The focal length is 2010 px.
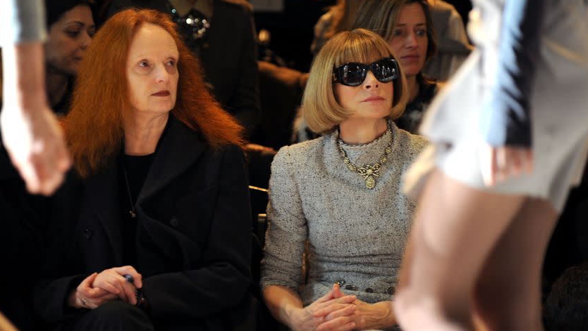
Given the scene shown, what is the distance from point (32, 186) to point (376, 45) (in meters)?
2.62

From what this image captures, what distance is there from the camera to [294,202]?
231 inches

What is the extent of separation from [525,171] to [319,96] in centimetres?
260

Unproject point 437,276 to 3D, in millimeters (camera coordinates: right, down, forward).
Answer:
(257, 199, 3598)

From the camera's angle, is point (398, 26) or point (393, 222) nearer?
point (393, 222)

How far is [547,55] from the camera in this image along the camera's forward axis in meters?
3.49

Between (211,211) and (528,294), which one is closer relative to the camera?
(528,294)

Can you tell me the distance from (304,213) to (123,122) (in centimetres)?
60

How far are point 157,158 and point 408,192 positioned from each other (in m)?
2.04

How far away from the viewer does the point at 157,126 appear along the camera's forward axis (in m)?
5.95

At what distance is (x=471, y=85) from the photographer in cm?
362

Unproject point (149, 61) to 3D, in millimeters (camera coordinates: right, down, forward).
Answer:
(-429, -308, 5957)

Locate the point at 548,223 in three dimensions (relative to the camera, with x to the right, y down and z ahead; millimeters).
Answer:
(474, 107, 3743)

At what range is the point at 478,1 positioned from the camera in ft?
12.0

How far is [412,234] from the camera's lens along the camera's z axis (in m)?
3.76

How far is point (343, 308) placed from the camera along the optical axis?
211 inches

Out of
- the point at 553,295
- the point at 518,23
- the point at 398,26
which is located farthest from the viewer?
the point at 398,26

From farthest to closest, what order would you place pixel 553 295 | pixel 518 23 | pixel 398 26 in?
pixel 398 26 → pixel 553 295 → pixel 518 23

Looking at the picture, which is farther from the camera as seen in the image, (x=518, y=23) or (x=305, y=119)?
(x=305, y=119)

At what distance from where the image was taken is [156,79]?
587 cm

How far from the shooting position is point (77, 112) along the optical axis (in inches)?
234

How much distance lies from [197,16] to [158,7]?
239 mm

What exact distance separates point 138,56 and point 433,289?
8.22 feet
